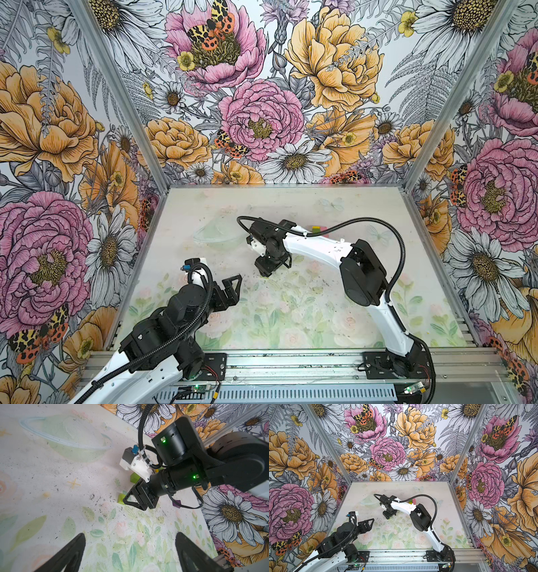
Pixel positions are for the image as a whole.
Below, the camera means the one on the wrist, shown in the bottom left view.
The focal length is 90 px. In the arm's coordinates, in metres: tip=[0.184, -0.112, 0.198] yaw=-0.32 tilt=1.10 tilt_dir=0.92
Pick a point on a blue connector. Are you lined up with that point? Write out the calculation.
Blue connector: at (135, 450)
Where the gripper would land, going straight down: (87, 543)
Gap right in the picture ≈ 0.038 m
Gap up in the picture ≈ 0.183 m
Picture right, in the arm's axes = (cos(yaw), sin(yaw)) = (cos(-0.32), sin(-0.32)) = (0.949, -0.315)
Picture up, in the arm's axes = (-sin(yaw), cos(yaw)) = (0.315, 0.949)
Move = gap right · picture right + gap up · picture up = 0.038 · (0.949, -0.315) + 0.183 · (0.315, 0.949) = (0.094, 0.162) m
Target = tip + move = (0.184, -0.112) + (0.094, 0.162) = (0.278, 0.050) m
Distance to move = √(0.094² + 0.162²) = 0.187 m
Lined up (within 0.02 m)? 0.187 ≥ 0.02, so no
